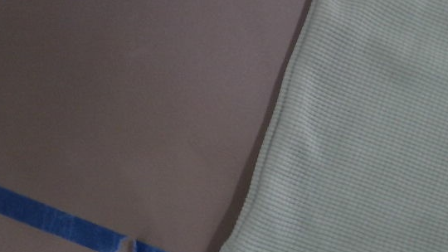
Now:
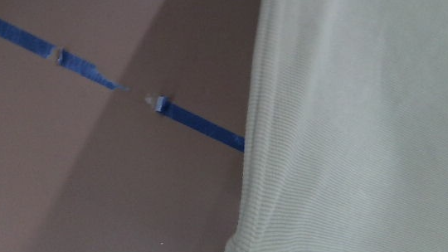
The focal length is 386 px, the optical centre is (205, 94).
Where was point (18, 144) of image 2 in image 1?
out of view
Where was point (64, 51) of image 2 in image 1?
[139, 243]
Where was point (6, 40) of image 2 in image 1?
[52, 235]
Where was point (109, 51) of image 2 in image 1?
[208, 235]
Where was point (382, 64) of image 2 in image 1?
out of view
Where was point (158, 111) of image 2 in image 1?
out of view
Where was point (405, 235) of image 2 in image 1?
out of view
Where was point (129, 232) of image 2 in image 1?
out of view
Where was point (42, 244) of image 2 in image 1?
out of view
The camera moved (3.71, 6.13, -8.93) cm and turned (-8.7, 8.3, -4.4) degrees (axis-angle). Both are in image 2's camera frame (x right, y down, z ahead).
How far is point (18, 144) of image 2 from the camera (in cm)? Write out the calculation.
In image 1: out of view, so can't triangulate
Depth by eye ≈ 24.8 cm
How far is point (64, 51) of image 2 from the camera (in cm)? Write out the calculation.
In image 1: (139, 243)
Lens distortion: small
With the camera's turn undone = (139, 243) rotated by (8.7, -8.3, 4.4) degrees = (75, 176)
Parallax in y = 176 − 51 = 125 px
Pixels from centre = 176 − 94 = 82 px
Depth = (focal length × move down − pixels from centre × move ahead) ÷ parallax = (386 × 6.13 − 82 × (-8.93)) ÷ 125 = (2366.18 − (-732.26)) ÷ 125 = 3098.44 ÷ 125 = 24.8 cm
